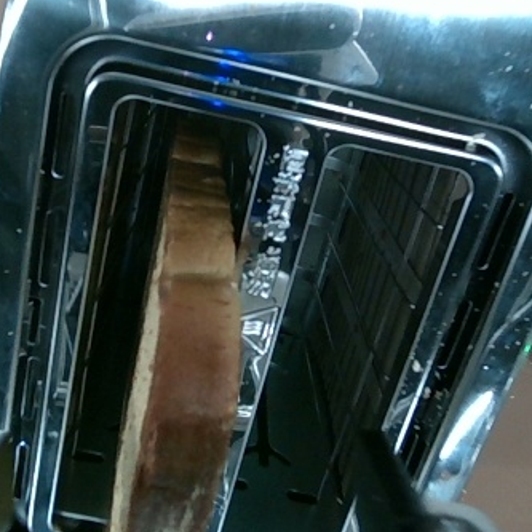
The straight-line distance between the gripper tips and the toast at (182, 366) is 5.0 cm.
